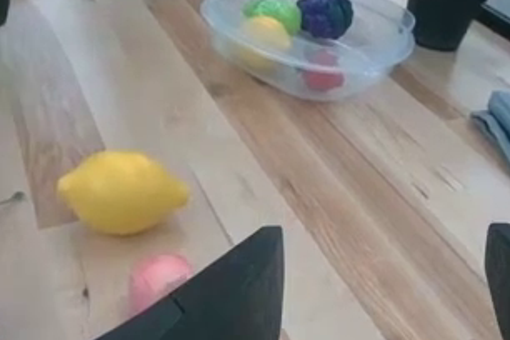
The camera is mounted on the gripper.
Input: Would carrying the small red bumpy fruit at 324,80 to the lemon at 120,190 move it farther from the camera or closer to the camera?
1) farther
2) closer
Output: 2
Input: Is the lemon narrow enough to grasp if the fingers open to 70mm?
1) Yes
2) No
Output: 1
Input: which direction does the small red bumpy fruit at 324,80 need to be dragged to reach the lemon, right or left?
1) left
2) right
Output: 1
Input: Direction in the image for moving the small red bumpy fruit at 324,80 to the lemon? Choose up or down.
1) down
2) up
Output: 1
